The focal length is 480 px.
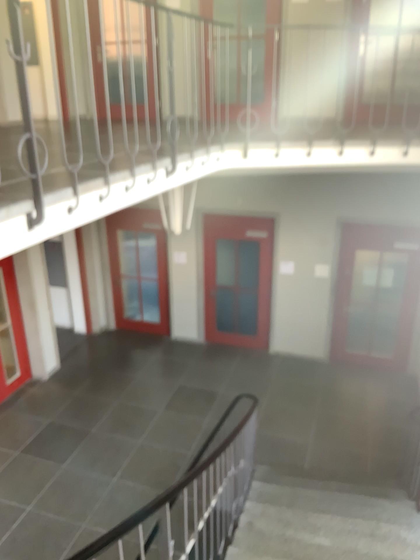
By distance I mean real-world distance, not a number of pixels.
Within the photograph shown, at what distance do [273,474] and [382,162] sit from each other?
3306 millimetres

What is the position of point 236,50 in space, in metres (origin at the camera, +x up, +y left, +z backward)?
(1.83, -0.20, -3.83)

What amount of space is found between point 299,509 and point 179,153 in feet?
10.5

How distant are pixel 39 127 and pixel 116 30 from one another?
789mm

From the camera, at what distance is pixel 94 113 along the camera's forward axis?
7.80 ft

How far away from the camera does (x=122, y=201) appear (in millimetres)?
2854

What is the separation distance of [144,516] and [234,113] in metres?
3.15

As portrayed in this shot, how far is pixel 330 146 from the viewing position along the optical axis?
4289 mm

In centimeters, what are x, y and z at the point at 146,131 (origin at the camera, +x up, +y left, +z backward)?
(94, 41, -304)

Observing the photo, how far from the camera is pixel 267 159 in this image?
4227mm

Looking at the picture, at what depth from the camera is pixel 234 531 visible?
11.8 ft

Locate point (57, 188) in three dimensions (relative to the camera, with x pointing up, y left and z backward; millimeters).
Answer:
(447, 763, -2357)

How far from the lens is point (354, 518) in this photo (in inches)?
160

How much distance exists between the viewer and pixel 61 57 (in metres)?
2.08

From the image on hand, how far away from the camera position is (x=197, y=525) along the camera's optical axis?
2449 mm

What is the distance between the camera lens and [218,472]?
3006mm

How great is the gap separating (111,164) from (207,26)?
1.40 meters
